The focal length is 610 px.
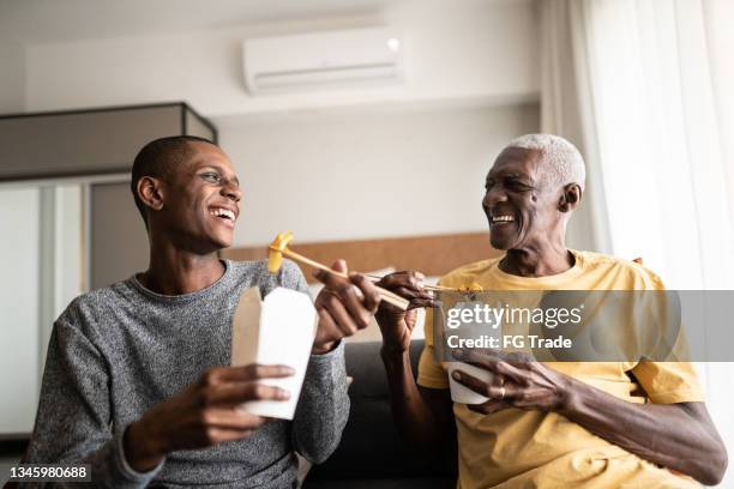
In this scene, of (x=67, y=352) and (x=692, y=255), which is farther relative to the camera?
(x=692, y=255)

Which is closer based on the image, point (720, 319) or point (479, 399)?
point (479, 399)

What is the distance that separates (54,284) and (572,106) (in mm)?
3317

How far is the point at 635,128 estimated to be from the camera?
2555mm

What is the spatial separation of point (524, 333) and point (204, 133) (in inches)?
130

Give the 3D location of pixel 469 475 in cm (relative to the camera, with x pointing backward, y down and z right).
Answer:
(-128, 49, 22)

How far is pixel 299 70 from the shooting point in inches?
156

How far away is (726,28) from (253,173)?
3.17 meters

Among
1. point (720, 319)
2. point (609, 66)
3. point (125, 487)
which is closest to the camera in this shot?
point (125, 487)

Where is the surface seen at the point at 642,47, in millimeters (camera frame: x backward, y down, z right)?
(-2354, -764, 1065)

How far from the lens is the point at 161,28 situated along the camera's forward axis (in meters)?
4.14

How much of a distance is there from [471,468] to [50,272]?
3.46 metres

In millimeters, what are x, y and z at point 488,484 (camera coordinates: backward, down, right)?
(-1222, 483, 245)

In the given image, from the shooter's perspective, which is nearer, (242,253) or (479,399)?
(479,399)

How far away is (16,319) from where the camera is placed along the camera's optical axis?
3883mm

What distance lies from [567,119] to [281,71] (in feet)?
5.99

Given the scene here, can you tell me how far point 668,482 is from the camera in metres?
1.13

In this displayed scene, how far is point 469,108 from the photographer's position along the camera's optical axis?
165 inches

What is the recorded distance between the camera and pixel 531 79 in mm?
3932

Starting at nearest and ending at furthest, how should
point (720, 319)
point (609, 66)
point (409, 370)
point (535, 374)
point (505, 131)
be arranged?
point (535, 374)
point (409, 370)
point (720, 319)
point (609, 66)
point (505, 131)

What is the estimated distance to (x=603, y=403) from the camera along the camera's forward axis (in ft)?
3.82

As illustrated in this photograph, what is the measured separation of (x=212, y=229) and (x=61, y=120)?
3200 mm

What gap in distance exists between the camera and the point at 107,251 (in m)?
3.94
